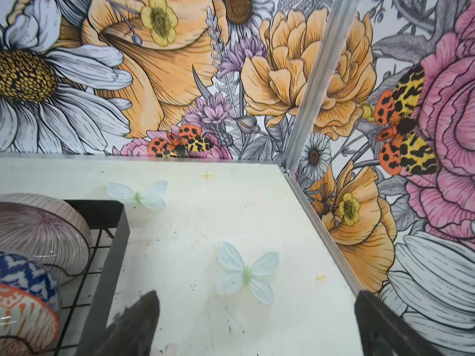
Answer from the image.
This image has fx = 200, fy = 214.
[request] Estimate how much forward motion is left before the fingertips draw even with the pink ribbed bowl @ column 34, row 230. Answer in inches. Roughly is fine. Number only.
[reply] 5
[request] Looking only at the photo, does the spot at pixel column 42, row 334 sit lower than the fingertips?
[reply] yes
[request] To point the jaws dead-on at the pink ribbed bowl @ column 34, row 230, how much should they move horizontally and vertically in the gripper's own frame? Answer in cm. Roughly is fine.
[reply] left by 27 / down by 6
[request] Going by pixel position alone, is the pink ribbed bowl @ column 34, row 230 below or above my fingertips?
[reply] above
